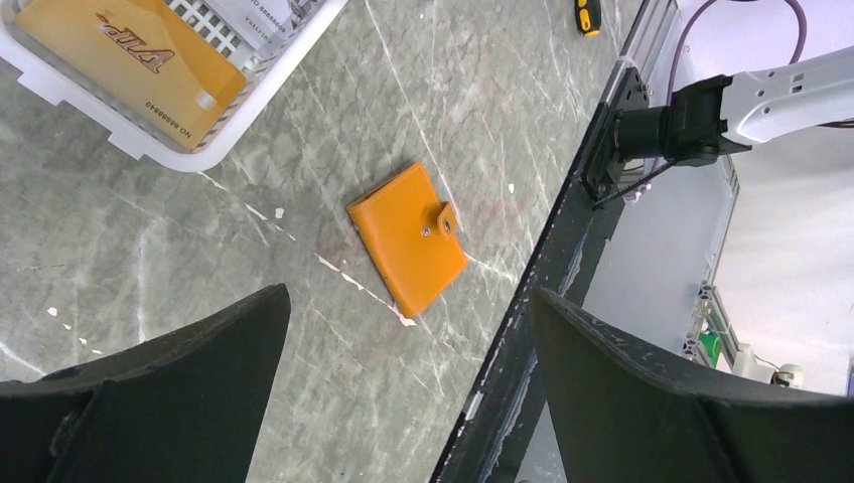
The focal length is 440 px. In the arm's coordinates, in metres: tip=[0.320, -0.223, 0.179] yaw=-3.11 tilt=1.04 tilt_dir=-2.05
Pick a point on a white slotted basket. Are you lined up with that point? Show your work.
White slotted basket: at (48, 77)
Where the gripper would land if it went straight down: (249, 263)
Offset right in the image ~ -0.095 m
Offset up in the image ~ 0.085 m
Image right, in the arm's axes = (cos(yaw), sin(yaw)) = (cos(-3.11), sin(-3.11)) = (-1.000, -0.032)
Image up, in the arm's axes = (-sin(yaw), cos(yaw)) = (0.032, -1.000)
Move = offset right * image right + offset up * image up = -0.095 * (-1.000, -0.032) + 0.085 * (0.032, -1.000) = (0.098, -0.082) m
New position = tip + move = (0.320, -0.223) + (0.098, -0.082) = (0.418, -0.305) m
Length of the move = sqrt(0.098**2 + (-0.082)**2) = 0.128 m
Lined up (within 0.02 m)? 0.128 >= 0.02, so no
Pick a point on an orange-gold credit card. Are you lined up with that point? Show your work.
Orange-gold credit card: at (126, 40)
Where the gripper would land if it went straight down: (249, 263)
Offset right in the image ~ -0.066 m
Offset up in the image ~ 0.115 m
Image right, in the arm's axes = (cos(yaw), sin(yaw)) = (cos(-3.11), sin(-3.11)) = (-1.000, -0.032)
Image up, in the arm's axes = (-sin(yaw), cos(yaw)) = (0.032, -1.000)
Move = offset right * image right + offset up * image up = -0.066 * (-1.000, -0.032) + 0.115 * (0.032, -1.000) = (0.070, -0.113) m
New position = tip + move = (0.320, -0.223) + (0.070, -0.113) = (0.390, -0.336) m
Length of the move = sqrt(0.070**2 + (-0.113)**2) = 0.133 m
Lined up (within 0.02 m)? 0.133 >= 0.02, so no
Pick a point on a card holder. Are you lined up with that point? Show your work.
Card holder: at (407, 223)
Where the gripper would land if it went straight down: (249, 263)
Offset right in the image ~ 0.116 m
Offset up in the image ~ 0.027 m
Image right, in the arm's axes = (cos(yaw), sin(yaw)) = (cos(-3.11), sin(-3.11)) = (-1.000, -0.032)
Image up, in the arm's axes = (-sin(yaw), cos(yaw)) = (0.032, -1.000)
Move = offset right * image right + offset up * image up = 0.116 * (-1.000, -0.032) + 0.027 * (0.032, -1.000) = (-0.115, -0.031) m
New position = tip + move = (0.320, -0.223) + (-0.115, -0.031) = (0.205, -0.254) m
Length of the move = sqrt((-0.115)**2 + (-0.031)**2) = 0.119 m
Lined up (within 0.02 m)? 0.119 >= 0.02, so no
